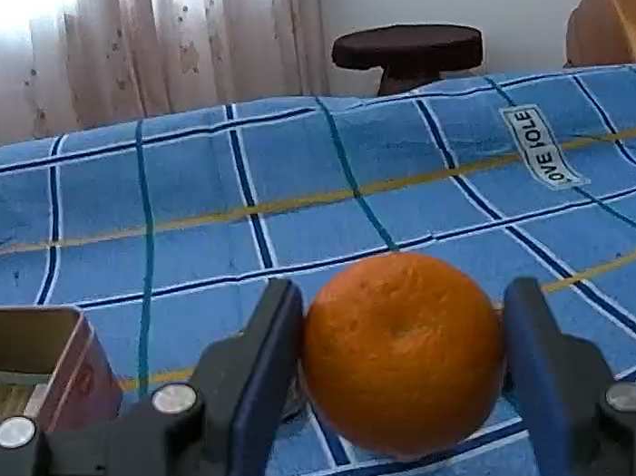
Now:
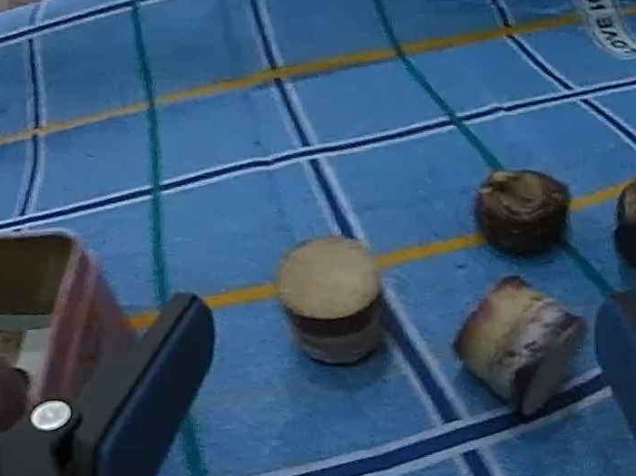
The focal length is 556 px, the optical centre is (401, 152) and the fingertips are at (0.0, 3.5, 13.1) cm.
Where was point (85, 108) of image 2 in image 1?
[95, 228]
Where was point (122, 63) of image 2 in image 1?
[126, 194]
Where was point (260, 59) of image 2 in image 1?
[240, 197]
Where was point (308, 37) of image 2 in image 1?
[280, 180]
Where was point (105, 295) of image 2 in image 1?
[100, 362]
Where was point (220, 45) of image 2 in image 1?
[208, 184]
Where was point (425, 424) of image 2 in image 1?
[323, 466]
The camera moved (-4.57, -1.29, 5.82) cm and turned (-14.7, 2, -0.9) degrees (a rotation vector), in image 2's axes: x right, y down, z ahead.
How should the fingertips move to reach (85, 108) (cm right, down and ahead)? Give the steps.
In image 1: (95, 228)
Lens distortion: too large to triangulate
Depth ≈ 29.7 cm
Right of the camera ≈ -19.1 cm
Down from the camera ≈ -2.7 cm
Offset = (right, down, depth) - fingertips = (-19.1, -2.7, 29.7) - (0.0, 3.5, 13.1) = (-19.1, -6.2, 16.6) cm
Would the fingertips close on that exact spot? no
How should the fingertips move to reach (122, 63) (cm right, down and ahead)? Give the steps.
In image 1: (126, 194)
Lens distortion: too large to triangulate
Depth ≈ 31.0 cm
Right of the camera ≈ -17.3 cm
Down from the camera ≈ -5.5 cm
Offset = (right, down, depth) - fingertips = (-17.3, -5.5, 31.0) - (0.0, 3.5, 13.1) = (-17.3, -9.0, 17.9) cm
Would the fingertips close on that exact spot? no
